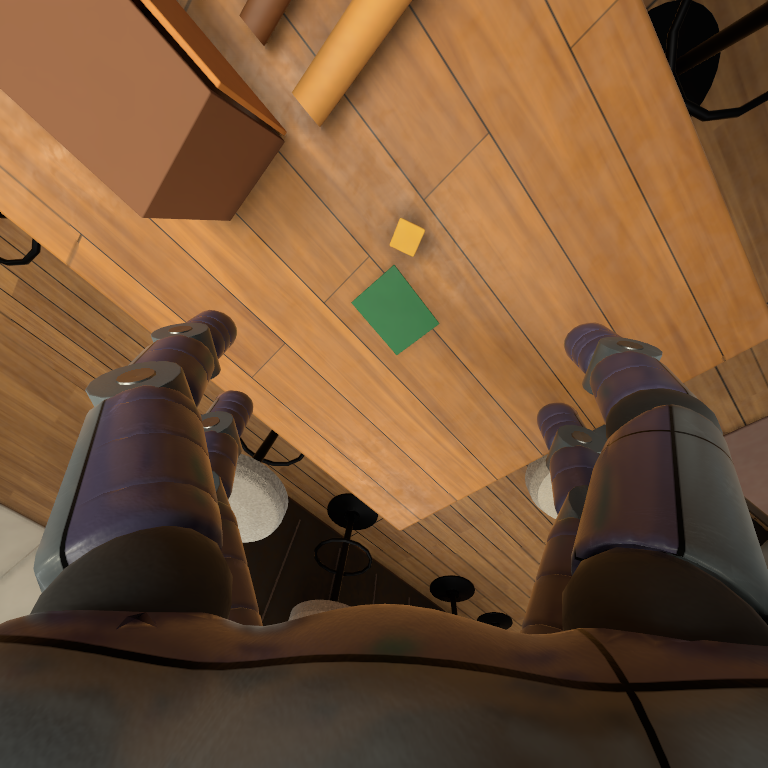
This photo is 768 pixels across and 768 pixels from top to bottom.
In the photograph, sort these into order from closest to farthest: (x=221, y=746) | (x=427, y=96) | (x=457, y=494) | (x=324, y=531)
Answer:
1. (x=221, y=746)
2. (x=427, y=96)
3. (x=457, y=494)
4. (x=324, y=531)

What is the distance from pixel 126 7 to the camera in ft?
1.002

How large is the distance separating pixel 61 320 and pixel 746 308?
2.625 metres

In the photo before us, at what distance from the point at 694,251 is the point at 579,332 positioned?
67.8cm

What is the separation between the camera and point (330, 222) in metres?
0.578

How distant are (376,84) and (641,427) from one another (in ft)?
2.121

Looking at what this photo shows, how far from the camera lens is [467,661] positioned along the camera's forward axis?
0.027 meters

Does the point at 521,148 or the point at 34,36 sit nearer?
the point at 34,36

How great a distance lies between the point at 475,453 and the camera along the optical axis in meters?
0.808

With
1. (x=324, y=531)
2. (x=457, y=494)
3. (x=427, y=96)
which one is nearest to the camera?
(x=427, y=96)

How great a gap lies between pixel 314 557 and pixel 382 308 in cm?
172.8

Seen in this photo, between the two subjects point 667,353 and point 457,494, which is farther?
point 457,494

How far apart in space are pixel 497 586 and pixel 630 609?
2.924 meters

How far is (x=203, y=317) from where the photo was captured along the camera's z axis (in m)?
0.130

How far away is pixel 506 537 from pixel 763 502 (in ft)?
4.725

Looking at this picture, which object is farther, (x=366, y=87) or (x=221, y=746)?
(x=366, y=87)

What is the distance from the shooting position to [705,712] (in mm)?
24

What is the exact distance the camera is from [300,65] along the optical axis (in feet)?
1.566

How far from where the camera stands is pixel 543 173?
515mm

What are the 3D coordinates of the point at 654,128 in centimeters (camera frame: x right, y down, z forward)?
(43.2, -40.8, 47.7)

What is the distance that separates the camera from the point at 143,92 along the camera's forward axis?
33.6 cm

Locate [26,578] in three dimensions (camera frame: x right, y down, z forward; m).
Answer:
(-2.698, 1.468, 2.250)

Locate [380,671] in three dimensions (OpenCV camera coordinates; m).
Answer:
(0.000, 0.024, 0.025)
